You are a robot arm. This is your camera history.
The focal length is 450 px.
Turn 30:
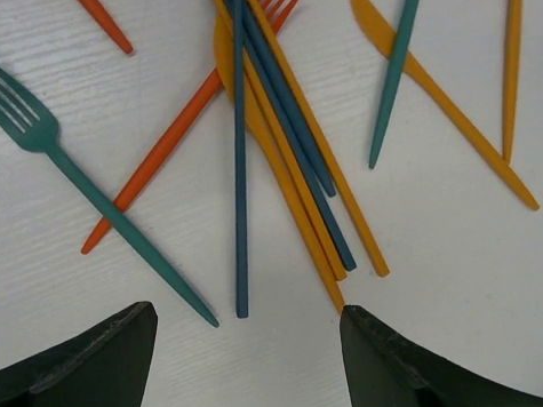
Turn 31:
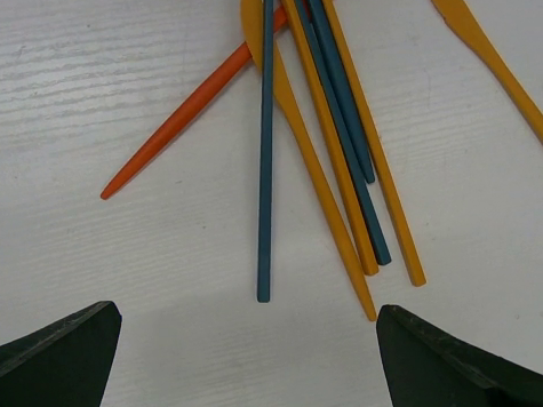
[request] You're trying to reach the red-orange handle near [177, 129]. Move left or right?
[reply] left
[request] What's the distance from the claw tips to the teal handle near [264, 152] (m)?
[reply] 0.104 m
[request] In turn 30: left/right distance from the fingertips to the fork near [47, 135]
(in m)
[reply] 0.104 m left
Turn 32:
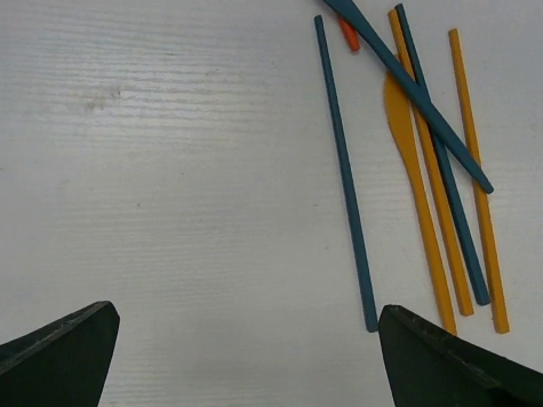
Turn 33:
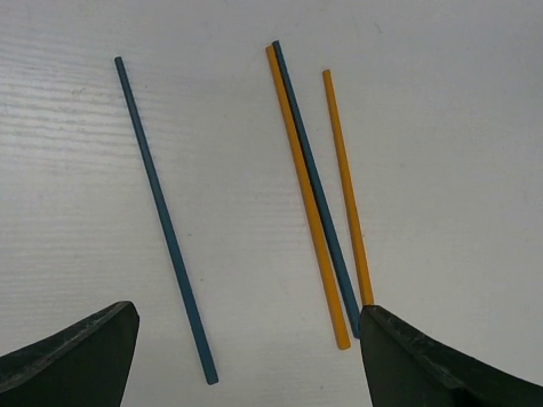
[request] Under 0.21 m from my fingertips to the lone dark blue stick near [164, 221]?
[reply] yes
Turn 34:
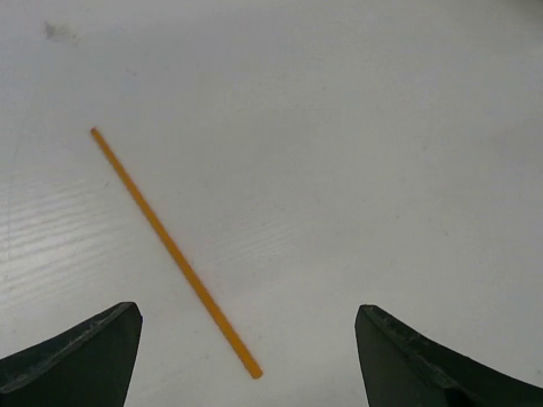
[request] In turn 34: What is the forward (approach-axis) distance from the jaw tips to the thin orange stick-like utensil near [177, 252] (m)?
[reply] 0.101 m
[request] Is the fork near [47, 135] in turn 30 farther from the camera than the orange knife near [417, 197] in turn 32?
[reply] no
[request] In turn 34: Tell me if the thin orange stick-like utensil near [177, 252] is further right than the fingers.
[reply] no
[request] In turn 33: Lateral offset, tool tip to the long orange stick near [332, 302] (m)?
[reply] 0.047 m right
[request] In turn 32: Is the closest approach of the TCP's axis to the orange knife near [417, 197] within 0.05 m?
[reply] no
